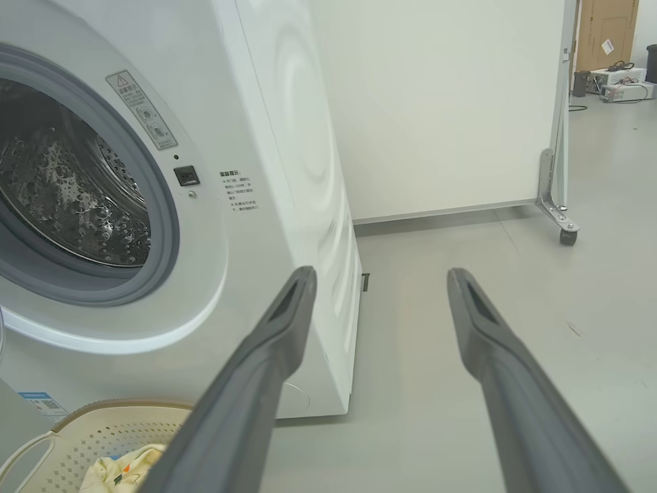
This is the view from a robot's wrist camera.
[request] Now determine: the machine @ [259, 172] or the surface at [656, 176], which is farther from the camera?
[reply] the surface at [656, 176]
